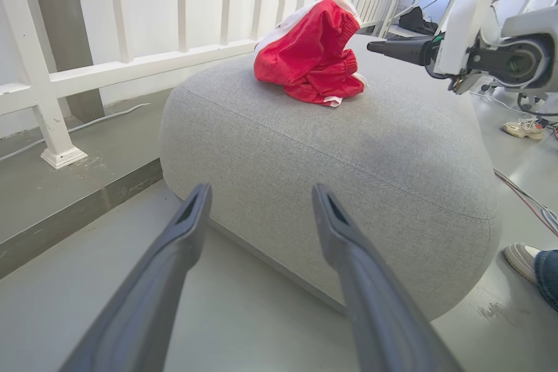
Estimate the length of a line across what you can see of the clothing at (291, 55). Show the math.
True span ≈ 13.7 cm
Opposite edges: (255, 58), (351, 51)
Apparent span = √((351 − 255)² + (58 − 51)²) = 96 px
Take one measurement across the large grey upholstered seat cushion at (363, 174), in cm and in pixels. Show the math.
True span ≈ 49.3 cm
Opposite edges: (199, 73), (492, 254)
Apparent span = √((492 − 199)² + (254 − 73)²) = 344 px
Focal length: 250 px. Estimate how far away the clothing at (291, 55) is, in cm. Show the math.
Depth = focal length × true span ÷ apparent span = 250 × 13.7 ÷ 96 = 35.7 cm
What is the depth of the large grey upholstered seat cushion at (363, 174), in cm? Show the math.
Depth = focal length × true span ÷ apparent span = 250 × 49.3 ÷ 344 = 35.8 cm
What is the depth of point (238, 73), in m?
0.43
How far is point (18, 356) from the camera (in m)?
0.35
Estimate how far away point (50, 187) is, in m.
0.51
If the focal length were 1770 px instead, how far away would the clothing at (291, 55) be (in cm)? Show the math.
Depth = focal length × true span ÷ apparent span = 1770 × 13.7 ÷ 96 = 252.6 cm
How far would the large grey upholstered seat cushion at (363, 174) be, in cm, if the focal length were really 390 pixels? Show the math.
Depth = focal length × true span ÷ apparent span = 390 × 49.3 ÷ 344 = 55.9 cm
